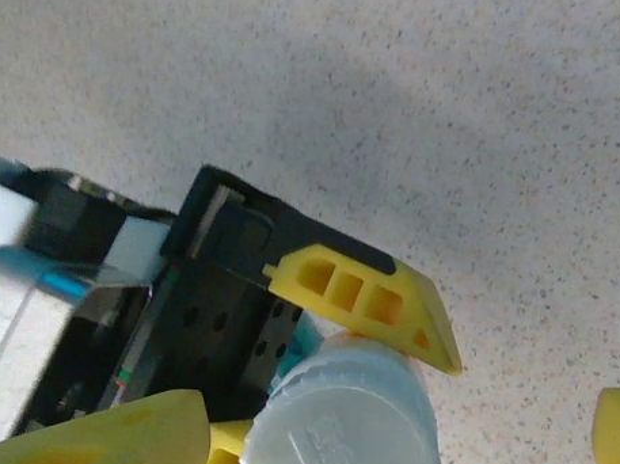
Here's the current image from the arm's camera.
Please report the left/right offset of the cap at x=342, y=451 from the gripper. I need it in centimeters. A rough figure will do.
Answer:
Roughly 1 centimeter to the left for the cap at x=342, y=451.
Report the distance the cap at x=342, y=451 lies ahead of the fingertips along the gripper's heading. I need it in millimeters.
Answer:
The cap at x=342, y=451 is 7 millimeters ahead.
